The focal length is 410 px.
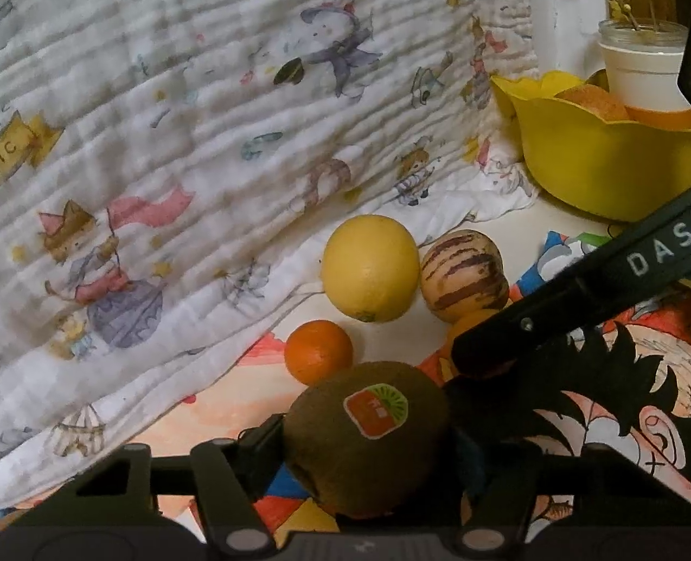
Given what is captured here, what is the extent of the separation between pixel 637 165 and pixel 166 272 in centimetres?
29.9

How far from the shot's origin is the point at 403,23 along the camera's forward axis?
21.3cm

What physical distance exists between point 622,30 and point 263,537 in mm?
351

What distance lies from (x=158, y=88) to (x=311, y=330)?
0.447ft

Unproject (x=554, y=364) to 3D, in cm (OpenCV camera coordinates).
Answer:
(10.4, 4.0, 17.8)

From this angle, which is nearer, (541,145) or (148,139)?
(148,139)

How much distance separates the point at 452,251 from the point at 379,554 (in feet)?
0.54

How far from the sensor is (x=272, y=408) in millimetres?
187

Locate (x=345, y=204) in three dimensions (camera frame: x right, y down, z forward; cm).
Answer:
(0.0, -4.8, 25.1)

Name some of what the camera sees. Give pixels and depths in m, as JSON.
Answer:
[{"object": "kiwi", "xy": [367, 449], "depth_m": 0.117}, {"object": "yellow bowl", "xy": [606, 167], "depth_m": 0.235}]

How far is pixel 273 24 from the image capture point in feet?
0.55

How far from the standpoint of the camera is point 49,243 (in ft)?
0.45

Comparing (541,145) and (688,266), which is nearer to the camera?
(688,266)

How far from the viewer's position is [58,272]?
14.4 centimetres

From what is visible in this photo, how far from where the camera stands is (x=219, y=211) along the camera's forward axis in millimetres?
191

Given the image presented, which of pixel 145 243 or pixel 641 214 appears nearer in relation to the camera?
pixel 145 243

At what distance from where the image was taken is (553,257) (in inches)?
9.13

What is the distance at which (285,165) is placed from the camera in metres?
0.21
